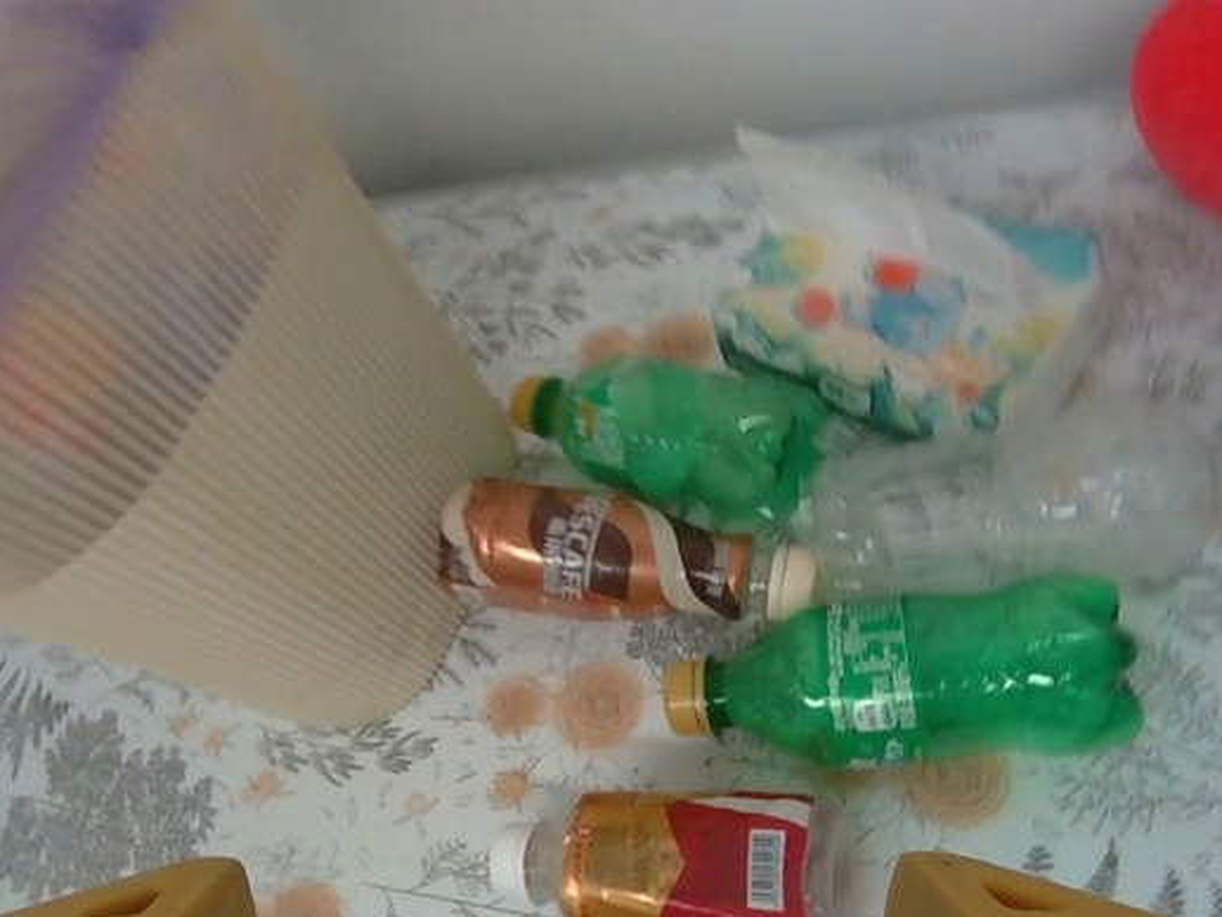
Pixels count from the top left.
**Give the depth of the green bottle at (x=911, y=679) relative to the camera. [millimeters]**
Roughly 309 mm

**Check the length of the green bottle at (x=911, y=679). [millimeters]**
Roughly 156 mm

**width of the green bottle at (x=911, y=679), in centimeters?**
Roughly 5.5 cm

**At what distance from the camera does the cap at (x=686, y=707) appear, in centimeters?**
Roughly 35.2 cm

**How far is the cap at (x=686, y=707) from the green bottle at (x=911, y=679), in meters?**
Roughly 0.083 m

